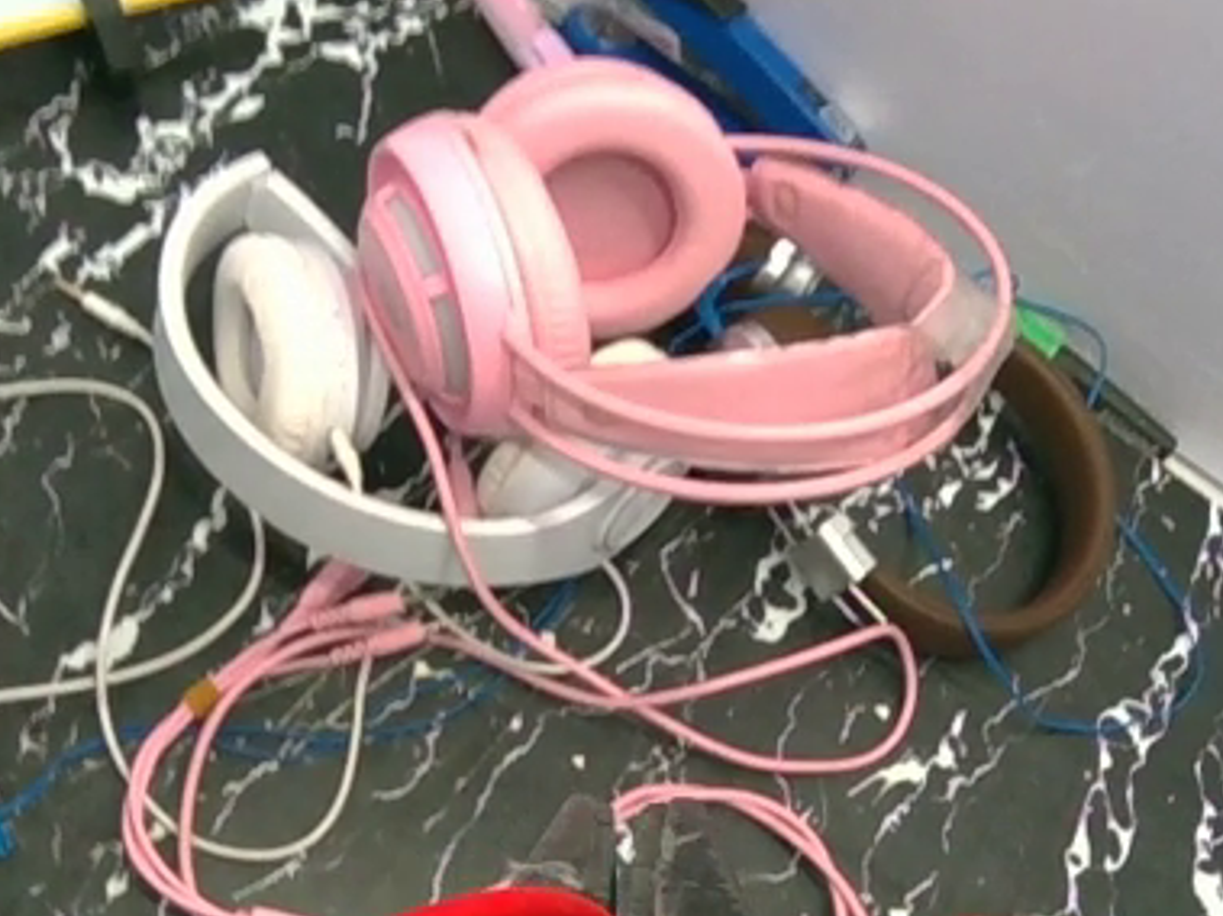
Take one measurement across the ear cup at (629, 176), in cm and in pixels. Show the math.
Actual size ≈ 9.5 cm
Edge pixels: (570, 61), (692, 299)
Size in the image = √((692 − 570)² + (299 − 61)²) = 267 px
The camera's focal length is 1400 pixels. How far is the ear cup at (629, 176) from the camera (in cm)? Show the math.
Depth = focal length × actual size / size in the image = 1400 × 9.5 / 267 = 49.8 cm
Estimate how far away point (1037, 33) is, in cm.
56.3
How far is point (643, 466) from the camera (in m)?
0.433
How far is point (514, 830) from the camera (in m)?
0.501
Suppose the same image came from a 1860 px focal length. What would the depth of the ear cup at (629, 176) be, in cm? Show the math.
Depth = focal length × actual size / size in the image = 1860 × 9.5 / 267 = 66.2 cm
